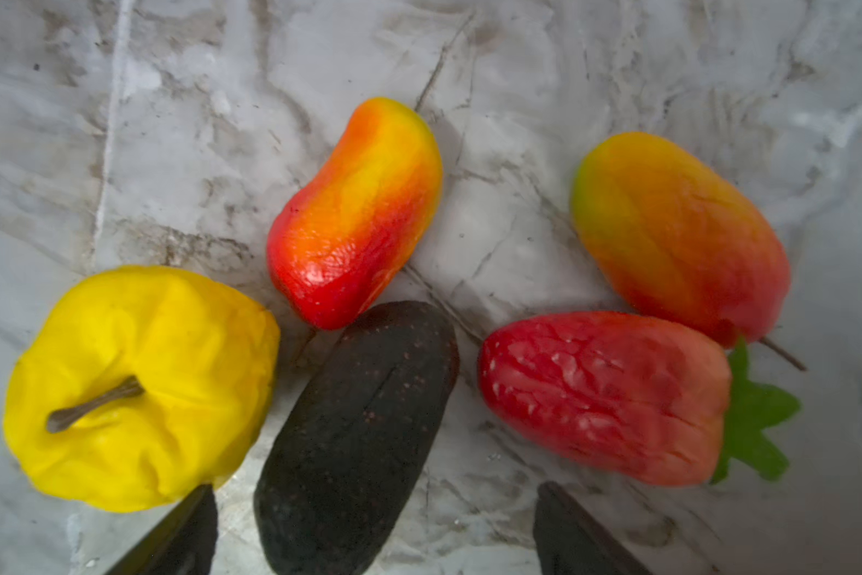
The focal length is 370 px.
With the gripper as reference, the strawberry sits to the right.
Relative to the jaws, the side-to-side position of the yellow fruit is six centimetres left.
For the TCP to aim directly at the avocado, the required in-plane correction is zero centimetres left and one centimetre up.
